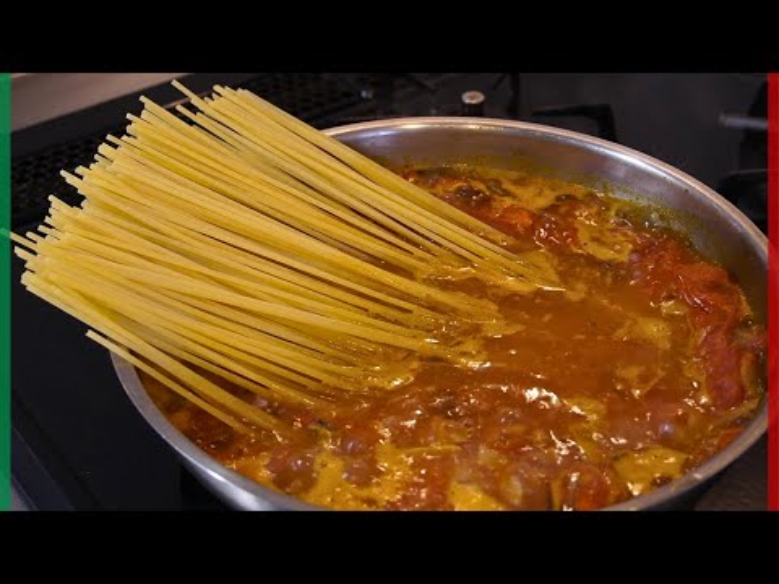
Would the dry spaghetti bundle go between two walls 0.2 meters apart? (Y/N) Y
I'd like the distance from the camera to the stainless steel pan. 0.704 meters
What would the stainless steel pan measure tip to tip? 0.292 meters
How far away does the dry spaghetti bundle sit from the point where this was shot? 0.611 meters
